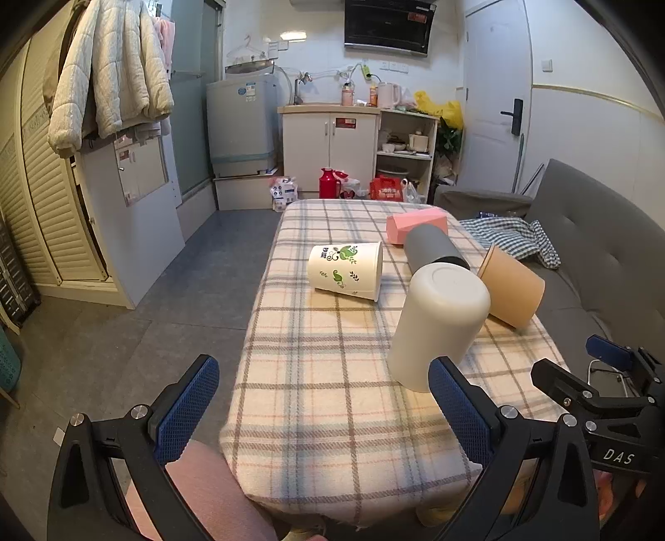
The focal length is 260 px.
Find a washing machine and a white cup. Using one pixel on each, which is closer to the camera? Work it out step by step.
Washing machine: at (243, 136), depth ≈ 159.6 cm
White cup: at (345, 267), depth ≈ 28.1 cm
Compare the depths: 28.1 < 159.6
Closer to the camera: white cup
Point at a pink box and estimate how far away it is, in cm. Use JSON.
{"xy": [398, 224], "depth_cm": 39.2}
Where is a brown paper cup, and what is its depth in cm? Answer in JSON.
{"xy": [515, 288], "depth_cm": 23.5}
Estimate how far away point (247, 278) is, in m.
1.20
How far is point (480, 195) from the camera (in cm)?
98.0
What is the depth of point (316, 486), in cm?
14.5
